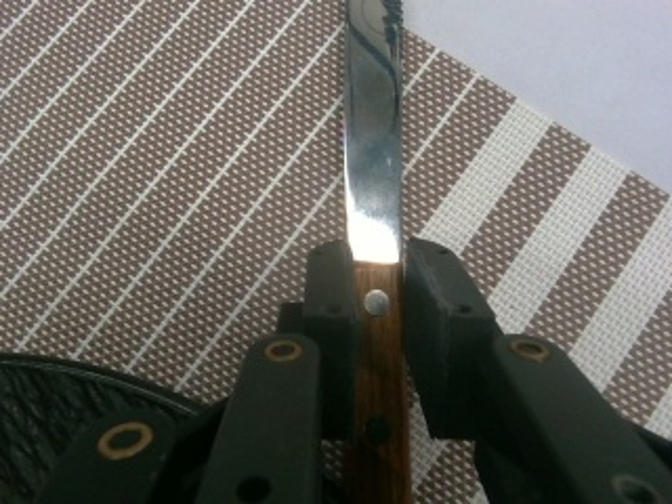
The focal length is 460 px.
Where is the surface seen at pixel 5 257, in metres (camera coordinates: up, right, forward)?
(-0.001, -0.085, 0.116)

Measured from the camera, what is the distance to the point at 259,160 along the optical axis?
0.118 meters

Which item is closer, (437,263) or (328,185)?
(437,263)

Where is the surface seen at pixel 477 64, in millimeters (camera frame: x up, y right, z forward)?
(50, 38, 121)

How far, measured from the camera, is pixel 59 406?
0.289 feet

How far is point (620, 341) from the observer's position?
107 millimetres

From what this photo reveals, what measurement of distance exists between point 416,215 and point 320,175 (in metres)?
0.028

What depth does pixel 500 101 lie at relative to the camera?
0.119 metres

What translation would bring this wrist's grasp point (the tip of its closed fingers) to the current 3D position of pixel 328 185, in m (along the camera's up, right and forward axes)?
(0.025, -0.010, 0.002)

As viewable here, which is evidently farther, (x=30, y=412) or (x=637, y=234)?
(x=637, y=234)

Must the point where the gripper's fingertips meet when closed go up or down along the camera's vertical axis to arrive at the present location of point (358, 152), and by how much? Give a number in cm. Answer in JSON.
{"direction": "up", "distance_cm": 3.0}

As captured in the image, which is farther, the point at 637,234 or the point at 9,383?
the point at 637,234

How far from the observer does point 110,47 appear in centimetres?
12.5

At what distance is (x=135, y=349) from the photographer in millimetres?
110

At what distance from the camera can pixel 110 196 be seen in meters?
0.117

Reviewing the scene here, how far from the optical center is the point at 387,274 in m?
0.093

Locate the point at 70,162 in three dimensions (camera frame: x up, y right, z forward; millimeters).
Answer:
(24, -70, 119)

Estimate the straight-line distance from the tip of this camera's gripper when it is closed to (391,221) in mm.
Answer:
23

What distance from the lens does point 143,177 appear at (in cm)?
11.8

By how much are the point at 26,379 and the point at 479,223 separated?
0.104m

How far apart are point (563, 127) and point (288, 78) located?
0.073 meters

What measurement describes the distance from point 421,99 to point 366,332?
0.213 ft

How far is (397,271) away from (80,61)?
10.6 cm

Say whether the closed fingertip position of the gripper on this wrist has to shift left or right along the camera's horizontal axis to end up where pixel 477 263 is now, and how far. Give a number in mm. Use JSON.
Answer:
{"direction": "right", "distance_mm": 26}
